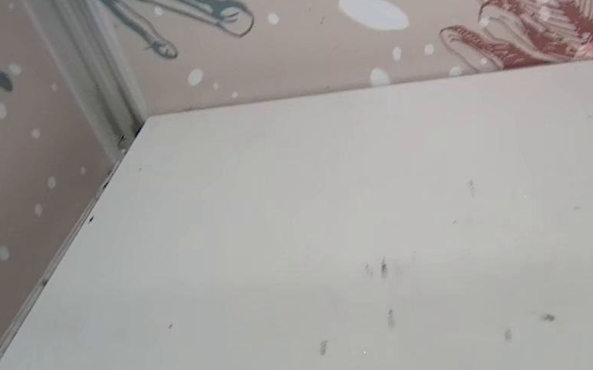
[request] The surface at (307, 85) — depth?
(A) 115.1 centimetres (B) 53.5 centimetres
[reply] B
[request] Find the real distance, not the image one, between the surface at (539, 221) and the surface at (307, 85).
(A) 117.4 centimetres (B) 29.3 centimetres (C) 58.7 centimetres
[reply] B
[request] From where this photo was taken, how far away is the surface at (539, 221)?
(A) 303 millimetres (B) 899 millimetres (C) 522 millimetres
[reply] A
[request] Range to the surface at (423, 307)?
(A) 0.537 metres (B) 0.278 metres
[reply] B
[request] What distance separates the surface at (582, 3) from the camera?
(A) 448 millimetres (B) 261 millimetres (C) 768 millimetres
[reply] A
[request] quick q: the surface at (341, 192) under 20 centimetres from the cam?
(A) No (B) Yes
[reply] A
